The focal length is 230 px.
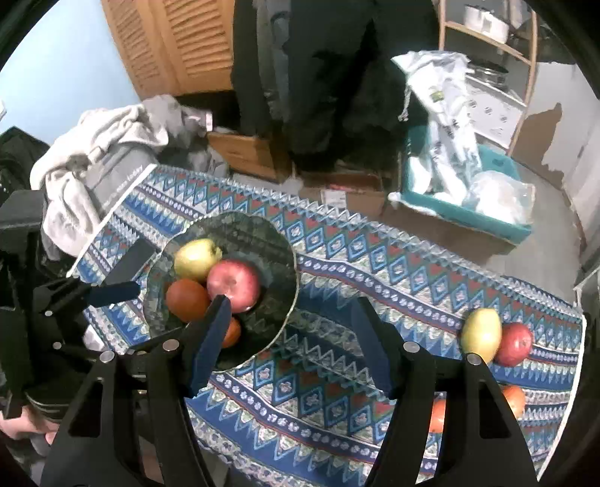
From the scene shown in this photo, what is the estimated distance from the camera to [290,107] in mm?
472

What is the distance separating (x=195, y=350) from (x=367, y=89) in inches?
23.58

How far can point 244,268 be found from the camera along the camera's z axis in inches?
11.50

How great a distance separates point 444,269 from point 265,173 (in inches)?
30.55

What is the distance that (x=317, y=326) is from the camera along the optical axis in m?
0.268

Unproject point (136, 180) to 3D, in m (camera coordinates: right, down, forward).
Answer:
(-0.437, -0.170, 0.491)

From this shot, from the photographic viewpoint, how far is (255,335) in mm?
286

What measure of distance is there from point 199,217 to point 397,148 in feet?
1.639

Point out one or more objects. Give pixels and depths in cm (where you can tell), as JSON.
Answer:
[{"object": "bowl", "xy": [273, 239], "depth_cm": 33.6}, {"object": "pear", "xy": [481, 334]}, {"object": "apple", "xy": [514, 344]}]

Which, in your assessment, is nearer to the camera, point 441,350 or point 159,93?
point 441,350

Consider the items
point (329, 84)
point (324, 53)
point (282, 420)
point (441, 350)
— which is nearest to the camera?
point (282, 420)

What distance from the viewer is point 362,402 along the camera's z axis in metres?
0.227

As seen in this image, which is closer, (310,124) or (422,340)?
(422,340)

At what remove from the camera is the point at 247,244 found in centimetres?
36.9

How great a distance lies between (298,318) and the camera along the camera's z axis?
0.288 meters

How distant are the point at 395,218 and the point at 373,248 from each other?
0.789ft

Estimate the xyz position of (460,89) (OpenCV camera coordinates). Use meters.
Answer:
(0.379, -0.355, 0.352)

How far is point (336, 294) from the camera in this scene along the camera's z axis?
0.288 m
